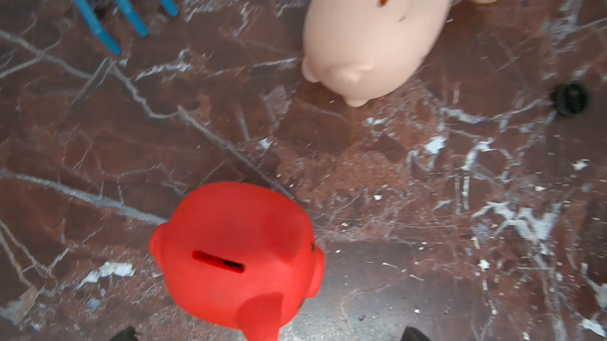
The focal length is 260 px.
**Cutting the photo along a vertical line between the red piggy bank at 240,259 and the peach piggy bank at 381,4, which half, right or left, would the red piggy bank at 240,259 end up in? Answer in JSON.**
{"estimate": "left"}

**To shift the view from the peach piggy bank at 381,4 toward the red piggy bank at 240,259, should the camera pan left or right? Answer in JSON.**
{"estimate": "left"}

